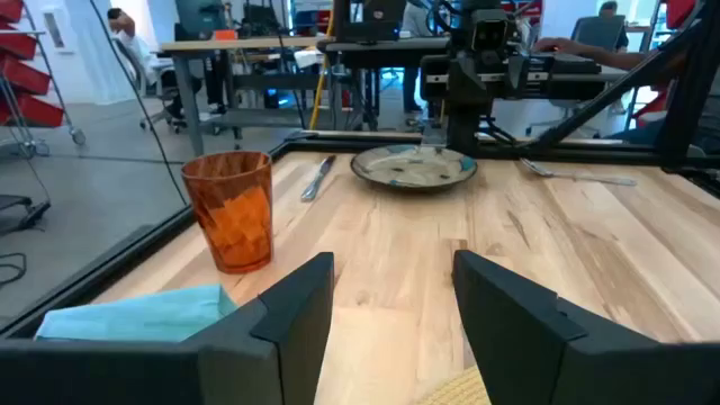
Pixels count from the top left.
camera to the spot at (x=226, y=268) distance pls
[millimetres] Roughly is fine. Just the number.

389

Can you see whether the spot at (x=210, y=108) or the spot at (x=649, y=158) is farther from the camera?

spot at (x=210, y=108)

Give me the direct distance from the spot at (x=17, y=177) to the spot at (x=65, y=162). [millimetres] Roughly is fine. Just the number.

487

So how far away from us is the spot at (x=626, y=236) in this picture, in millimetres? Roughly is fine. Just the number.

438

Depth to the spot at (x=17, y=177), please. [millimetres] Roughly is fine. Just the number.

2920

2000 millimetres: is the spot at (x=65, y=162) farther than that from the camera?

Yes.

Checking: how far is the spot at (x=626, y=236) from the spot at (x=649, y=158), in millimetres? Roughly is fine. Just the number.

321

